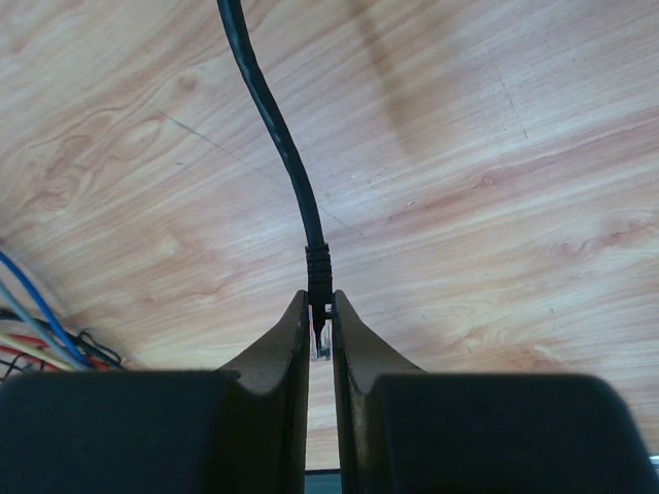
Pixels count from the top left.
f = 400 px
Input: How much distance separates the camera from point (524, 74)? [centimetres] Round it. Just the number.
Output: 17
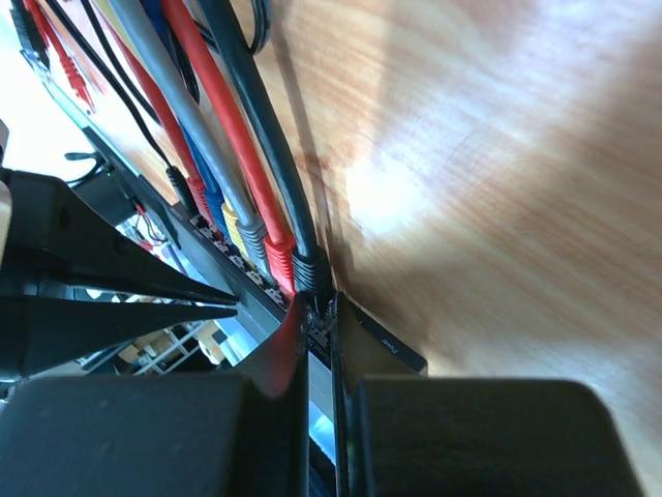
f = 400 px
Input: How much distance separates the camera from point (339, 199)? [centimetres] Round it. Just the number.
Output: 11
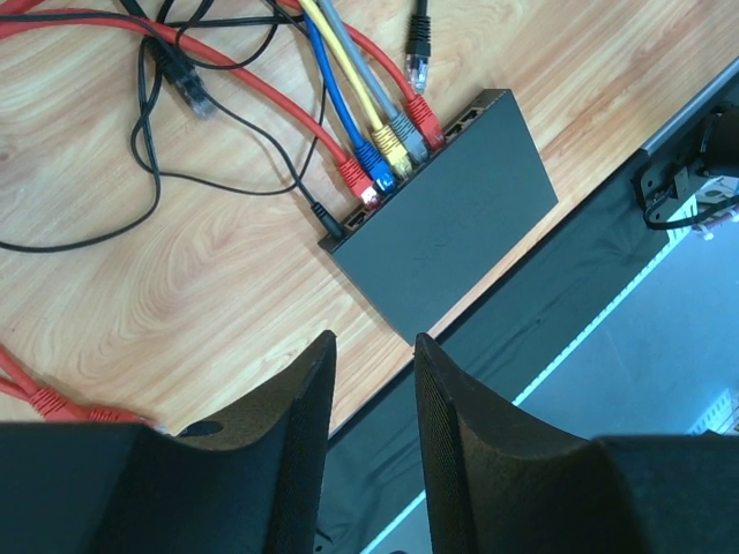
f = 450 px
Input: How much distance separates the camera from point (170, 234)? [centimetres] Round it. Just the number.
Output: 25
